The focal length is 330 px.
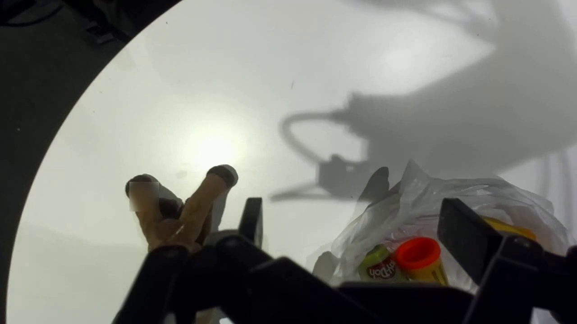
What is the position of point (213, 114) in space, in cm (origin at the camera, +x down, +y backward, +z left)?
(-6.0, -40.1, 9.3)

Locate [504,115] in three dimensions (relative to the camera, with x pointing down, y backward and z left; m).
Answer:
(-0.059, -0.400, -0.258)

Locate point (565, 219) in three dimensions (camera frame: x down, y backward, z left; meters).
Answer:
(0.069, -0.411, -0.341)

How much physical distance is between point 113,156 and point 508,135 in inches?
18.99

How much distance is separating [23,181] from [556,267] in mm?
1508

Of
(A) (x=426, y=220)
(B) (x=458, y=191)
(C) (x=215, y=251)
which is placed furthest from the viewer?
(A) (x=426, y=220)

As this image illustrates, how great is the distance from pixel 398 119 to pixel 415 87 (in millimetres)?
43

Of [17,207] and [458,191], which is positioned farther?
[17,207]

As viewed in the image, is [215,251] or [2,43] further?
[2,43]

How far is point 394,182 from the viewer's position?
0.406m

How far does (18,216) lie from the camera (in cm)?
120.4

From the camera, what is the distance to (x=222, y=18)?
1.288 ft

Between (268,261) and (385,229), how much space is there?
26.4 cm

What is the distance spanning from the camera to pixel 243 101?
0.399 metres

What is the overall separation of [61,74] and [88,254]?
101.3cm

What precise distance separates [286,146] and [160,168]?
0.156 m

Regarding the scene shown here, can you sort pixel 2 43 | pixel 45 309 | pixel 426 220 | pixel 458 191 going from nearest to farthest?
pixel 458 191
pixel 426 220
pixel 45 309
pixel 2 43

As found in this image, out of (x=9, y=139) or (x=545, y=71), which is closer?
(x=545, y=71)

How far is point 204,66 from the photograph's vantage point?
397 millimetres

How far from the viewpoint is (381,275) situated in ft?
1.220

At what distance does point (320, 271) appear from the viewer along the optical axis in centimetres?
41.3

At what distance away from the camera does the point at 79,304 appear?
417 millimetres

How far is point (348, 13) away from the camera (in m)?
0.391
